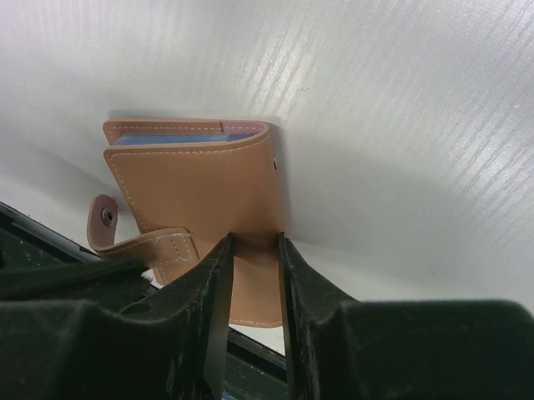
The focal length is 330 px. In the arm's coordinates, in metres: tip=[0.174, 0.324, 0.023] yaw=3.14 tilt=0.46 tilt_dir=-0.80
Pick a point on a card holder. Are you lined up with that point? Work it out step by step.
Card holder: at (189, 193)
Spot straight below the gripper: (255, 245)
Gap right in the image ≈ -0.026 m
Gap up in the image ≈ 0.026 m
Image right, in the arm's axes = (cos(yaw), sin(yaw)) = (cos(3.14), sin(3.14)) = (-1.000, 0.002)
Image up, in the arm's axes = (-sin(yaw), cos(yaw)) = (-0.002, -1.000)
Move = gap right · image right + gap up · image up = -0.026 · (-1.000, 0.002) + 0.026 · (-0.002, -1.000) = (0.026, -0.026) m
Target = tip + move = (0.174, 0.324) + (0.026, -0.026) = (0.200, 0.298) m
Length of the move = √(0.026² + (-0.026)²) = 0.037 m
Lined up (within 0.02 m)? 0.037 ≥ 0.02, so no
